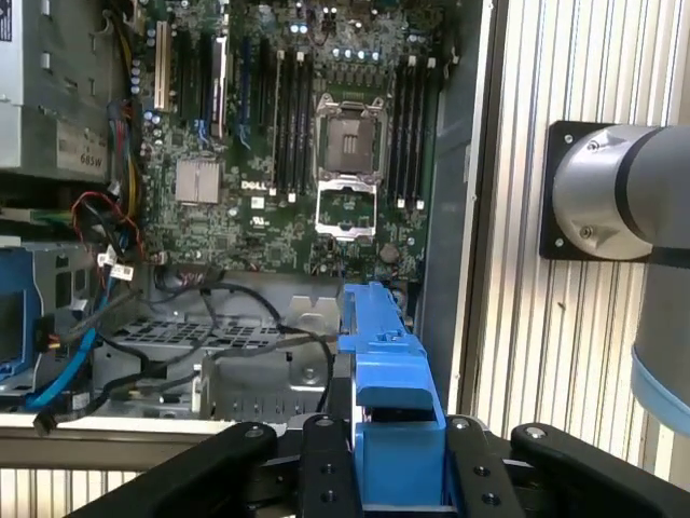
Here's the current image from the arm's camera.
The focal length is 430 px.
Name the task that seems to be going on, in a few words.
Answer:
Disassembling a desktop computer
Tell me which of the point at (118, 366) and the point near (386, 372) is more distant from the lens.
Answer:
The point at (118, 366).
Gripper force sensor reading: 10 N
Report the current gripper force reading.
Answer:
The gripper force reading is 10 N.
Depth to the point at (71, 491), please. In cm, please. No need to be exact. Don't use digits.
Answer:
Fifty-one centimetres.
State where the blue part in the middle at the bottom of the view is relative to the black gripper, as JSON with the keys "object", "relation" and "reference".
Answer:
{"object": "blue part", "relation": "between the fingers of", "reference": "black gripper"}
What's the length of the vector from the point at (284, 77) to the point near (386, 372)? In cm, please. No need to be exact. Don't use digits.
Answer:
Forty-one centimetres.
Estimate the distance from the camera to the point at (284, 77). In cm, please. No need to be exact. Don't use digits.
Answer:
Forty-five centimetres.
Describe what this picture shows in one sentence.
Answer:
A black gripper holds a blue plastic part over an open Dell computer case with its green motherboard and cables exposed, beside a grey robot arm mounted on a ridged metal surface.
